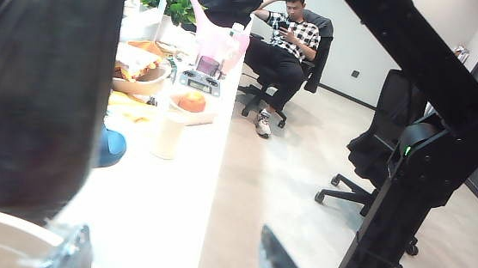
(1) Quick one: fingertip distance to the black garbage bag seen at (37, 99)?
Solution: approximately 31.9cm
